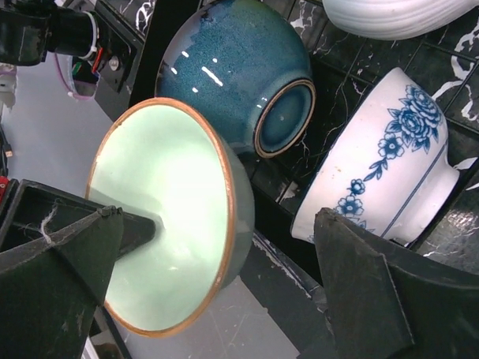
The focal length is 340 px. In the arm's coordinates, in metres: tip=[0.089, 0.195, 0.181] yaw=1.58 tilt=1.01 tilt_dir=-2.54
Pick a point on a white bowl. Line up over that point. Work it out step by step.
White bowl: pixel (385, 177)
Spot straight below the gripper: (243, 207)
Error right in the image: about 0.052 m
Error up in the image: about 0.015 m
Image right, in the arm's axes = (cos(yaw), sin(yaw)) = (cos(1.58), sin(1.58)) = (-0.009, 1.000)
Image up, in the arm's axes = (-sin(yaw), cos(yaw)) = (-1.000, -0.009)
Move = error right * image right + error up * image up = 0.052 * (-0.009, 1.000) + 0.015 * (-1.000, -0.009) = (-0.015, 0.052) m
Goal = tip + move = (0.089, 0.195) + (-0.015, 0.052) = (0.074, 0.247) m
Distance to move = sqrt((-0.015)^2 + 0.052^2) = 0.054 m
Lined up before moving (within 0.02 m)? 0.054 >= 0.02, so no
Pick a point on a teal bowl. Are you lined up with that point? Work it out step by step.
Teal bowl: pixel (234, 71)
Spot straight below the gripper: (243, 207)
Error right in the image: about -0.034 m
Error up in the image: about 0.072 m
Image right, in the arm's axes = (cos(yaw), sin(yaw)) = (cos(1.58), sin(1.58)) = (-0.009, 1.000)
Image up, in the arm's axes = (-sin(yaw), cos(yaw)) = (-1.000, -0.009)
Move = error right * image right + error up * image up = -0.034 * (-0.009, 1.000) + 0.072 * (-1.000, -0.009) = (-0.072, -0.035) m
Goal = tip + move = (0.089, 0.195) + (-0.072, -0.035) = (0.017, 0.160) m
Distance to move = sqrt((-0.072)^2 + (-0.035)^2) = 0.080 m
Lined up (within 0.02 m)? 0.080 >= 0.02, so no
